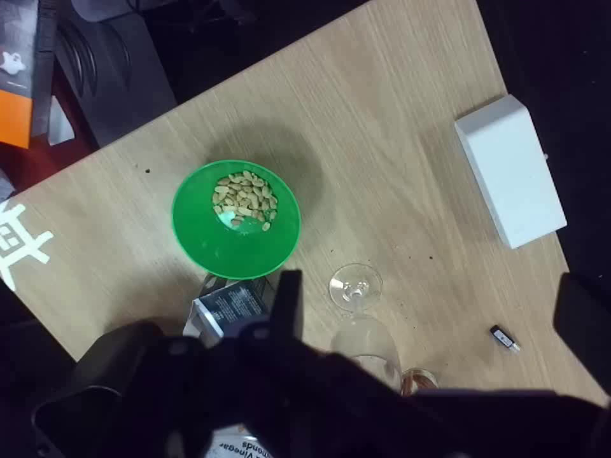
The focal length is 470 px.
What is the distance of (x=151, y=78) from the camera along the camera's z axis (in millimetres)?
1120

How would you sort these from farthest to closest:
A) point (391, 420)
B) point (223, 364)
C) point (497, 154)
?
point (497, 154), point (223, 364), point (391, 420)

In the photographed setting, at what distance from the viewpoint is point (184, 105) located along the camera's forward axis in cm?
59.1

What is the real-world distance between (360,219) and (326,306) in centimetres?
14.9

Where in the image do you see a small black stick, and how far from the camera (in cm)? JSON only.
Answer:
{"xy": [502, 337], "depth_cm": 66.8}

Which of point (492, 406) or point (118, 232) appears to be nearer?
point (492, 406)

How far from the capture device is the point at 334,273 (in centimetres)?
66.5

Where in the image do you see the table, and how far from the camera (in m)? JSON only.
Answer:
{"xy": [372, 146], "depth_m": 0.598}

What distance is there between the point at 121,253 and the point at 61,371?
111.3 cm

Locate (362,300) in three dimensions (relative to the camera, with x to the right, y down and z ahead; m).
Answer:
(0.084, 0.106, 0.683)

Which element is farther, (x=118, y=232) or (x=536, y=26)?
(x=536, y=26)

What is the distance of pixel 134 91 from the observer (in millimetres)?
1021

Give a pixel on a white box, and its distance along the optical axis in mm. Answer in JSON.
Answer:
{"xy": [510, 172], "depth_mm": 535}

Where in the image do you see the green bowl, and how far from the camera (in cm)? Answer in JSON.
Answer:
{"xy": [225, 250], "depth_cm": 61.6}

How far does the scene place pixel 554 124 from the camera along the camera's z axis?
122.6 centimetres

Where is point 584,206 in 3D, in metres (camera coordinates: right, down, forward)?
(0.816, -0.066, 1.302)

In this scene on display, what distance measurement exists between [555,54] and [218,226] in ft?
3.39

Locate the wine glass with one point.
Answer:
(363,334)

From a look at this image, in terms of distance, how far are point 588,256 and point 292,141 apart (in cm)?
117.6

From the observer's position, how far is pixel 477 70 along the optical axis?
556 mm

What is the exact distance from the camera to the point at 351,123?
1.933 feet

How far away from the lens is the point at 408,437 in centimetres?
7.2
